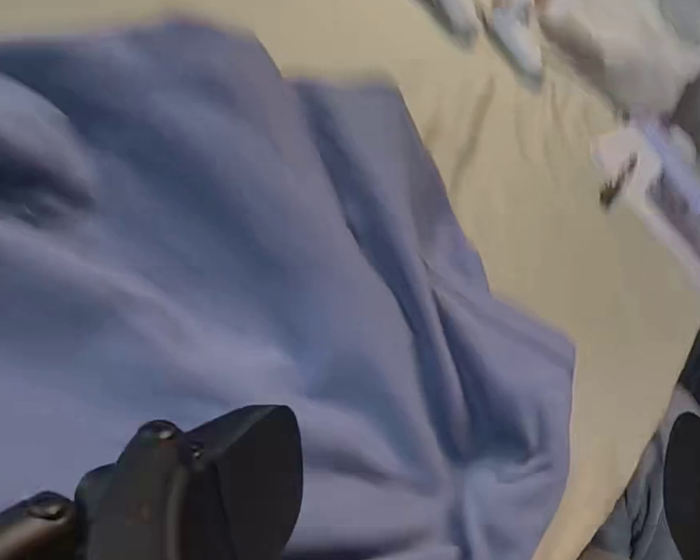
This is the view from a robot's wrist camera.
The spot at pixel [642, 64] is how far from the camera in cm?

47.0 cm

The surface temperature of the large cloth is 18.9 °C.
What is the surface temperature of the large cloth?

The large cloth's surface temperature is 18.9 °C.

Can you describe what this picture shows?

A rumpled blue-purple cloth lies on a pale yellowish, sheet-like surface, with dark gripper fingers at the lower edge and some blurry items toward the upper right.

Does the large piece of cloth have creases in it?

Yes, it does.

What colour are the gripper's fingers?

Black

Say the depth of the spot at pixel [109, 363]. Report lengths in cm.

16.5 cm

